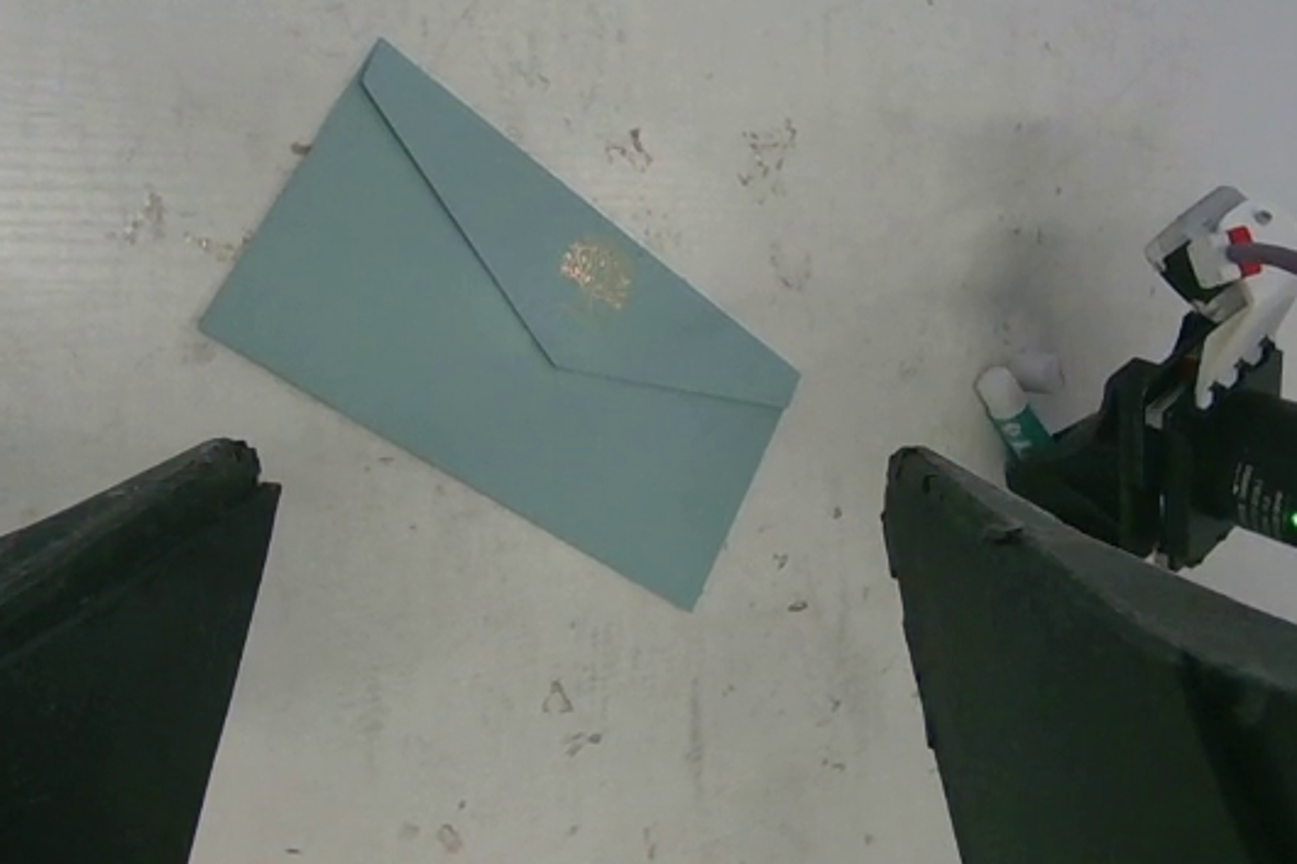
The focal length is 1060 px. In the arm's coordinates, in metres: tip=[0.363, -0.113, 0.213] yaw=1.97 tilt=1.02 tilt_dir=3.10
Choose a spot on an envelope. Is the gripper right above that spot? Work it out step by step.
Envelope: pixel (441, 297)
Spot straight below the gripper: (207, 401)
Error right in the image ≈ 0.076 m
Error up in the image ≈ 0.034 m
Image right, in the arm's axes = (cos(yaw), sin(yaw)) = (cos(1.97), sin(1.97)) = (-0.389, 0.921)
Image up, in the arm's axes = (-sin(yaw), cos(yaw)) = (-0.921, -0.389)
Move = error right · image right + error up · image up = 0.076 · (-0.389, 0.921) + 0.034 · (-0.921, -0.389) = (-0.061, 0.057) m
Goal = tip + move = (0.363, -0.113) + (-0.061, 0.057) = (0.302, -0.056) m
Distance to move = √((-0.061)² + 0.057²) = 0.083 m
Lined up (within 0.02 m)? 0.083 ≥ 0.02, so no
